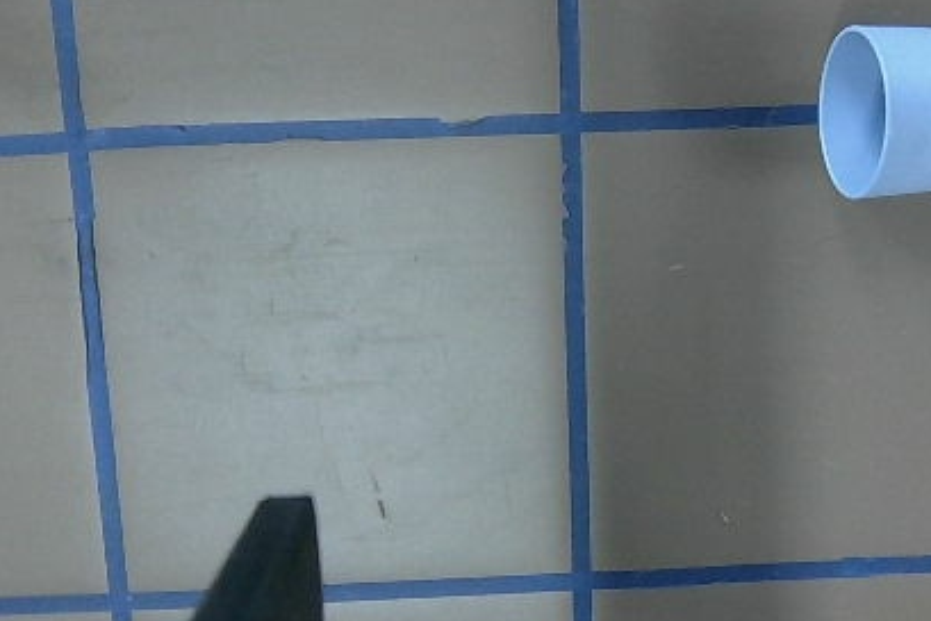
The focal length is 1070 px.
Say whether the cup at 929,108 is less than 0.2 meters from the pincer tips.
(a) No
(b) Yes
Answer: (a) No
